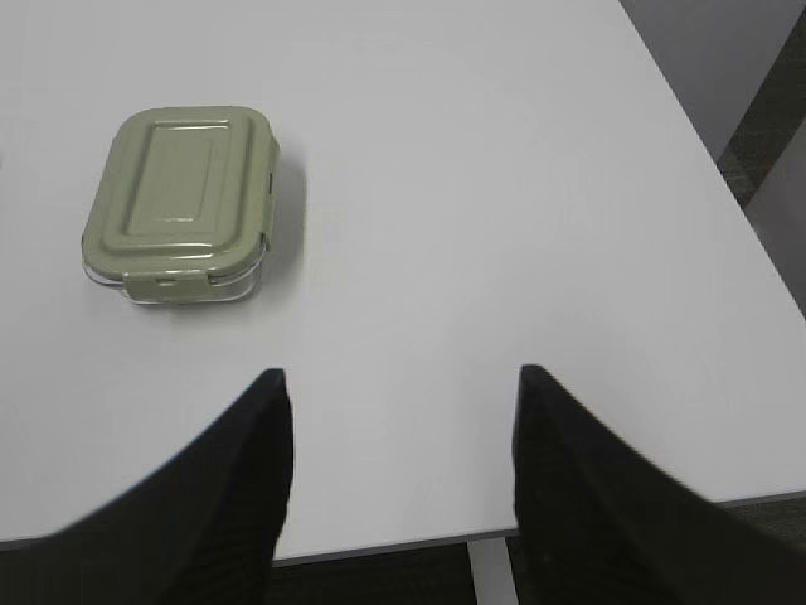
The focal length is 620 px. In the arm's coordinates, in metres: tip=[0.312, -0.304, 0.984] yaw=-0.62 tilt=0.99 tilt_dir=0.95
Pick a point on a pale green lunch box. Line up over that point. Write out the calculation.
Pale green lunch box: at (178, 232)
Going straight down, the gripper lands at: (392, 570)
Error right in the picture ≈ -0.118 m
Error up in the picture ≈ 0.167 m
Picture right, in the arm's axes = (cos(yaw), sin(yaw)) = (cos(-0.62), sin(-0.62)) = (0.814, -0.581)
Picture up, in the arm's axes = (-sin(yaw), cos(yaw)) = (0.581, 0.814)
Move = error right × picture right + error up × picture up = -0.118 × (0.814, -0.581) + 0.167 × (0.581, 0.814) = (0.001, 0.204) m
Target = tip + move = (0.312, -0.304) + (0.001, 0.204) = (0.313, -0.100) m
Distance to move = √(0.001² + 0.204²) = 0.204 m
Lined up before moving (within 0.02 m)? 0.204 ≥ 0.02, so no
